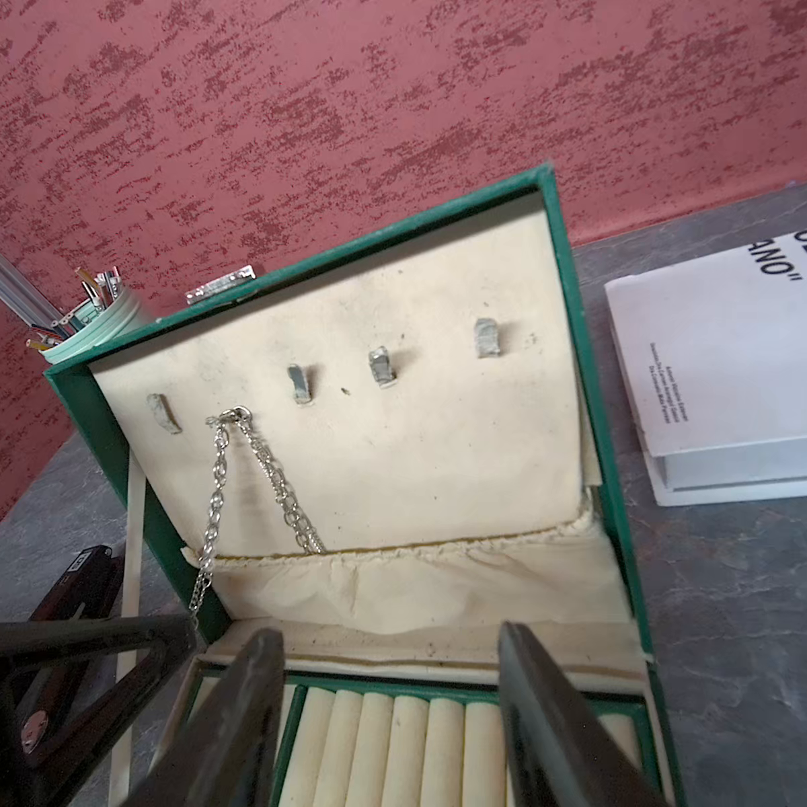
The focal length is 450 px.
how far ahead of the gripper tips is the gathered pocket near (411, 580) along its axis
around 3.3 in
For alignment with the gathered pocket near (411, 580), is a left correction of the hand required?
nope
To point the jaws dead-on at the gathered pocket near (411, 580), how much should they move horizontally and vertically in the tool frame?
right 0.4 in / down 2.9 in
